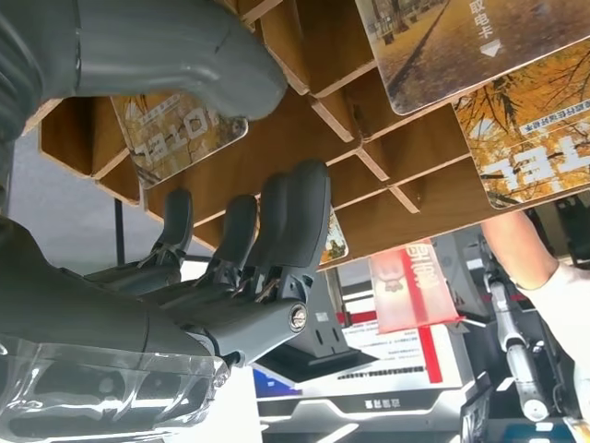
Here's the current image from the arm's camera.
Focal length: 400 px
> What's the depth of point (196, 133) in this frame in centimetres? Number only.
13.5
> Find a hotel key card and give the pixel.
(175, 129)
> Where along the depth axis is point (475, 104), counting from the camera in centimetres? Number only.
14.5
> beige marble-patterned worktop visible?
No.
